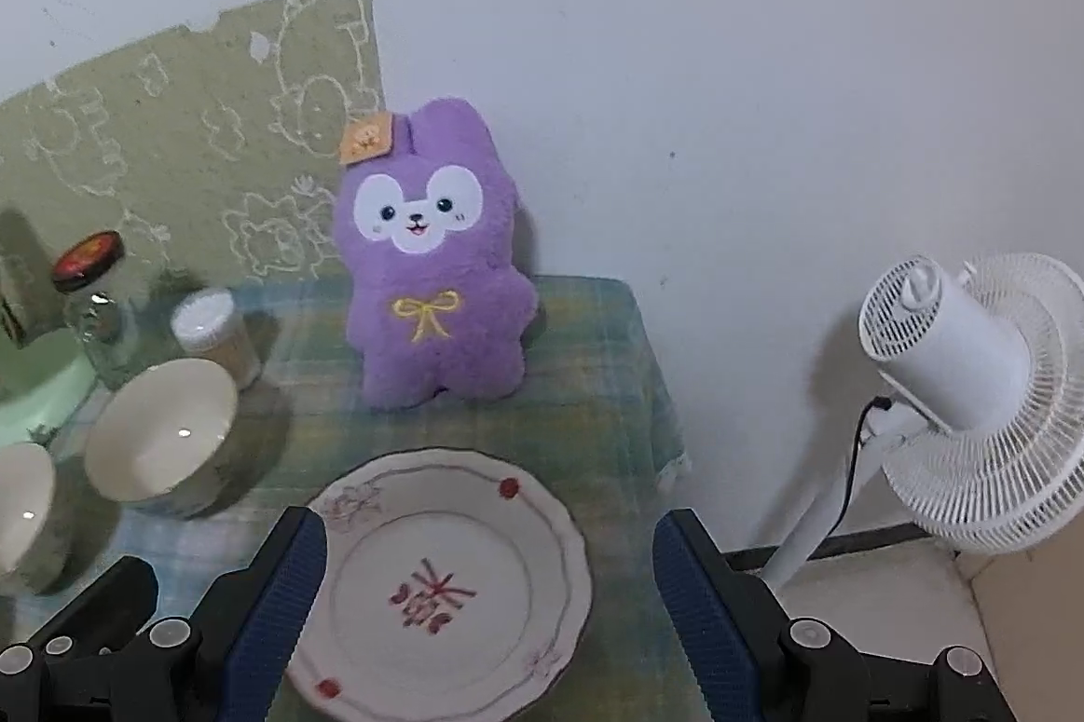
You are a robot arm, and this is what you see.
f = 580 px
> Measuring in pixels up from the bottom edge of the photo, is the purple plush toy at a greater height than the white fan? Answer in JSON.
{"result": "yes"}
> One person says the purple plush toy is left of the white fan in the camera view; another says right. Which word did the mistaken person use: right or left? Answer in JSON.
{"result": "right"}
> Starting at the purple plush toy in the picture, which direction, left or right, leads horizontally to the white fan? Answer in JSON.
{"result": "right"}
